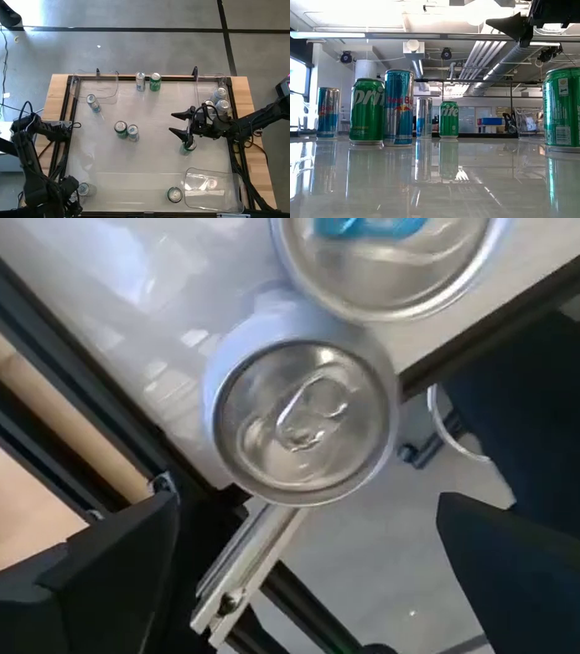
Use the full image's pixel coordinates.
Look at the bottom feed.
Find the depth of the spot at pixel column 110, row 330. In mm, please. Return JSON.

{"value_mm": 226}

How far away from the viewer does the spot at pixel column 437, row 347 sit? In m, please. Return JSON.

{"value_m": 0.237}

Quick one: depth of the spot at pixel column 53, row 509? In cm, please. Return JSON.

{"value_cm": 26.0}

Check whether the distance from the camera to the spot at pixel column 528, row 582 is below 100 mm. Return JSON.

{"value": true}

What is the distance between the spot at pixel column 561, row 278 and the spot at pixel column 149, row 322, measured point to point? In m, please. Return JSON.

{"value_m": 0.229}

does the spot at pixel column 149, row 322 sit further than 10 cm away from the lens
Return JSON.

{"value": true}

